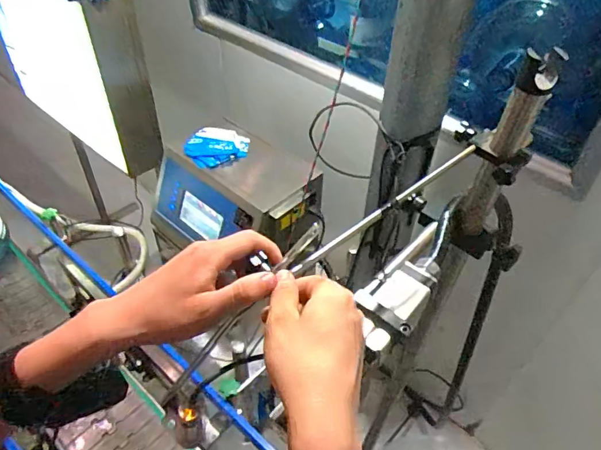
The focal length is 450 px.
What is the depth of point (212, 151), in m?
1.151
